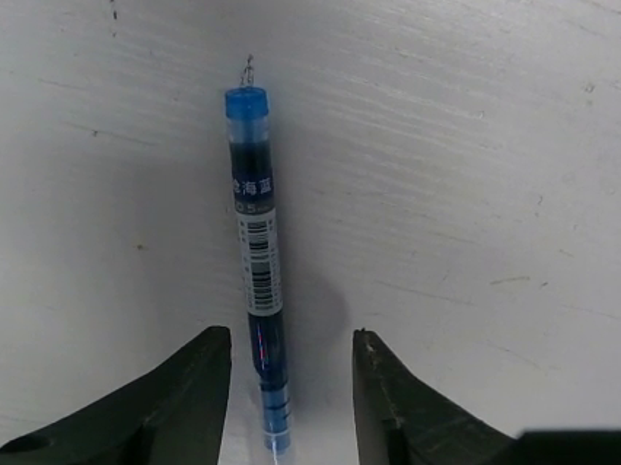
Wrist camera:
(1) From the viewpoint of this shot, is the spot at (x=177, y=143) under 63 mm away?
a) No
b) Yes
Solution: a)
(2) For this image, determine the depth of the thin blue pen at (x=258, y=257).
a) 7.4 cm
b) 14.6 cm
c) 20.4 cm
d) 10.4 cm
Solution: b)
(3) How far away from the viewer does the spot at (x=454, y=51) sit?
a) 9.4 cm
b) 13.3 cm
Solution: b)
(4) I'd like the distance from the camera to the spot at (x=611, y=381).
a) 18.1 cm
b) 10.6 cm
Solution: a)
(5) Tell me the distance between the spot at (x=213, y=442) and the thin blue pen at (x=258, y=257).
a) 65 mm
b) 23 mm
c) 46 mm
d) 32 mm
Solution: c)
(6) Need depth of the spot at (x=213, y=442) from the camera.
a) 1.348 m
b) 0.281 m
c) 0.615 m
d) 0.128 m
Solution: d)
